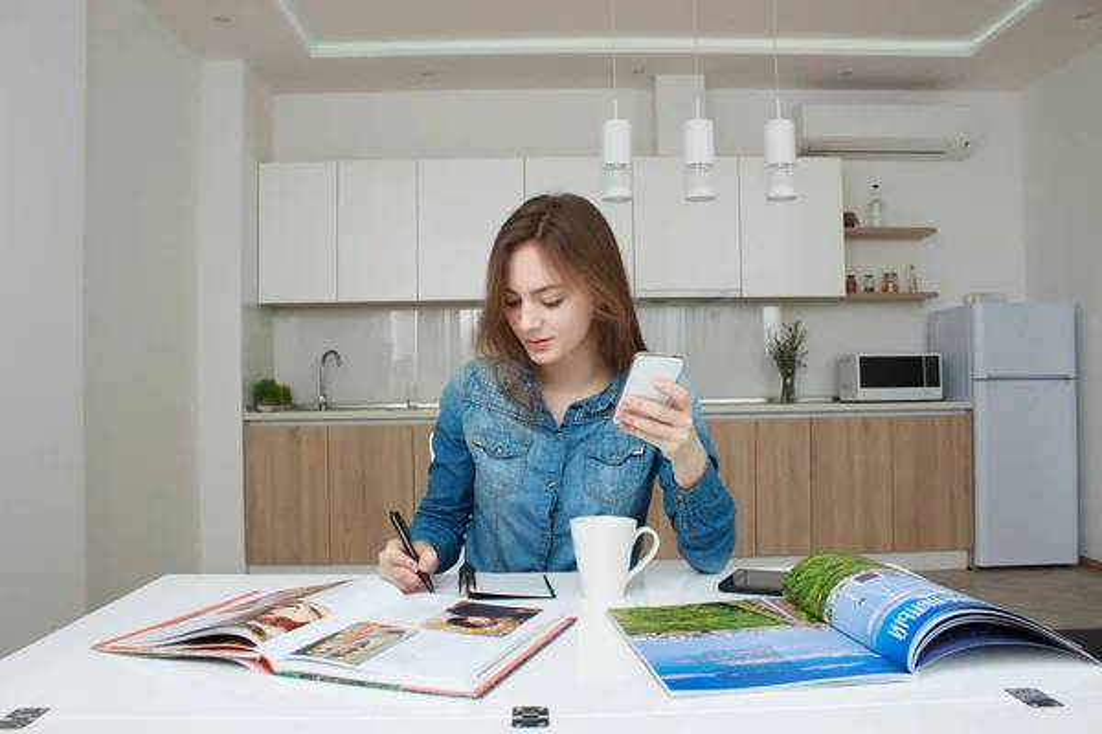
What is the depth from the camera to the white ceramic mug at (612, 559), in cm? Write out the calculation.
Edges: (573, 546), (660, 546)
Physical size across the view ≈ 11.3 cm
Size in pixels = 660 - 573 = 87 px
Focal length ≈ 860 px
Depth = focal length × physical size / size in pixels = 860 × 11.3 / 87 = 111.7 cm
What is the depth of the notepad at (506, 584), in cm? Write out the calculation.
Edges: (458, 581), (554, 590)
Physical size across the view ≈ 13.6 cm
Size in pixels = √((554 - 458)² + (590 - 581)²) = 96 px
Depth = focal length × physical size / size in pixels = 860 × 13.6 / 96 = 121.8 cm
